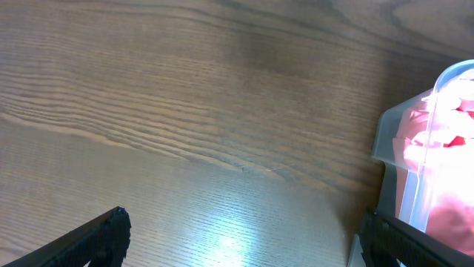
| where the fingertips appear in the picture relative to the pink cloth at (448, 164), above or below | Below. |
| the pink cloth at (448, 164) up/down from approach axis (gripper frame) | Down 4.9 cm. |
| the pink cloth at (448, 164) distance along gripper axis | 11.3 cm. |
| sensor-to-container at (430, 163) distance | 19.8 cm. |
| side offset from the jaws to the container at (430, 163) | Right 16.1 cm. |
